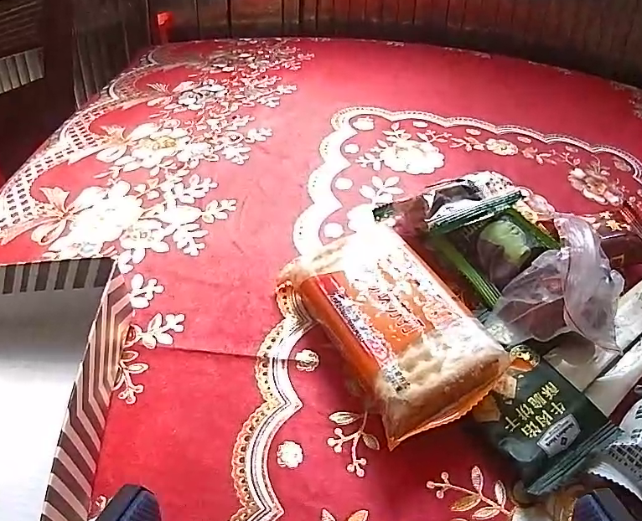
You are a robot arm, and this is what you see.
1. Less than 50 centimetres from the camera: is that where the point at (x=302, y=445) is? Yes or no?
yes
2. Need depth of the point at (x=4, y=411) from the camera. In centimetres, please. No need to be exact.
Roughly 21 centimetres.
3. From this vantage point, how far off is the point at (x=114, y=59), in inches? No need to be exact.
It's 29 inches away.
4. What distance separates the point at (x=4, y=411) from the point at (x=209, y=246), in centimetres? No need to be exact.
Approximately 15 centimetres.
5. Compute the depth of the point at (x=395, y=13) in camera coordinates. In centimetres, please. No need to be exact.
Somewhere near 65 centimetres.
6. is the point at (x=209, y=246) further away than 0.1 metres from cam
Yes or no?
yes
